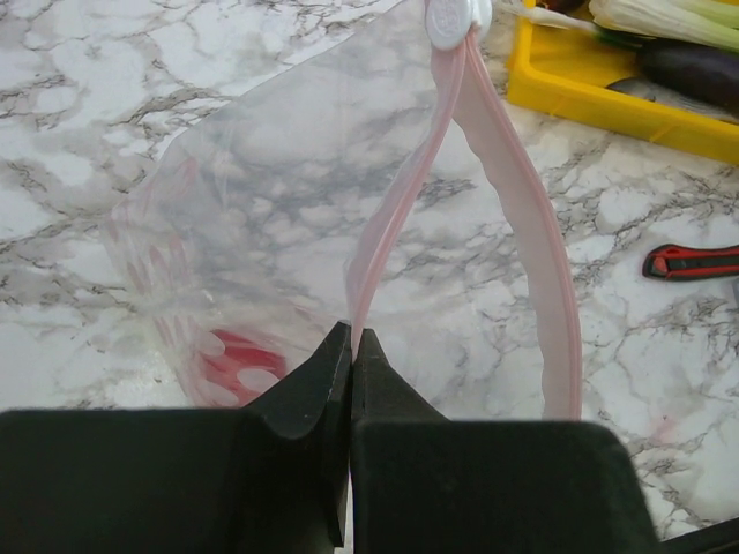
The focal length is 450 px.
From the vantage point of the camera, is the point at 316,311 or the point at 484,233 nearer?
the point at 316,311

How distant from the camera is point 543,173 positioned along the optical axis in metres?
0.491

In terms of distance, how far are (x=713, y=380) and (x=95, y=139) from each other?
2.177 feet

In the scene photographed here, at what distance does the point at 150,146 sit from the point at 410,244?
0.266 meters

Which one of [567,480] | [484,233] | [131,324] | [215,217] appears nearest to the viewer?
[567,480]

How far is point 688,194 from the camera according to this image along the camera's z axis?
51.7 cm

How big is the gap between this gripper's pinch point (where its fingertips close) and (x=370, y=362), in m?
0.042

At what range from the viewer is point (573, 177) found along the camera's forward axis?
1.628ft

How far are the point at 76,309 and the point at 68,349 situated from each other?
34mm

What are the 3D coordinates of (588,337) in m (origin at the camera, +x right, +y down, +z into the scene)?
(0.219, 0.056, 0.456)

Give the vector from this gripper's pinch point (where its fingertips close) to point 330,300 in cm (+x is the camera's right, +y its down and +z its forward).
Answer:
(-3.2, -0.2, 27.0)

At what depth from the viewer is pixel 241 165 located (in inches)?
17.18

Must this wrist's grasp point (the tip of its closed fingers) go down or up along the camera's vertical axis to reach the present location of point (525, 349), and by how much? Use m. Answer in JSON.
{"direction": "down", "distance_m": 0.047}

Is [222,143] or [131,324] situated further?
[222,143]

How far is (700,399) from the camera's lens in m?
0.462

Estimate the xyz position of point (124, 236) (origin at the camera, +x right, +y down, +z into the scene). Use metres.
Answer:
(-0.224, -0.042, 0.405)

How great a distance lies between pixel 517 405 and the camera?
43.0 cm

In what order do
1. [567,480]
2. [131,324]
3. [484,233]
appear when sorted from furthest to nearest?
[484,233], [131,324], [567,480]

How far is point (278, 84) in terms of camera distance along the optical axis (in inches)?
18.21

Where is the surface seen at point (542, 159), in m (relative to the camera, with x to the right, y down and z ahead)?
(0.186, -0.135, 0.494)

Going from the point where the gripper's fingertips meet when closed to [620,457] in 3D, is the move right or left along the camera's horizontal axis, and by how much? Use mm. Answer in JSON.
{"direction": "right", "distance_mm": 25}

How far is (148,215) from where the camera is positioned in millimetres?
413

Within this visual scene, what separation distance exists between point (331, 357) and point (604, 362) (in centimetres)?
42.5

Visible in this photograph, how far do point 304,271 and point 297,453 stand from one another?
0.384m

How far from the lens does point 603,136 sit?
515mm

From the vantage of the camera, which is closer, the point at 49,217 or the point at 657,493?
the point at 49,217
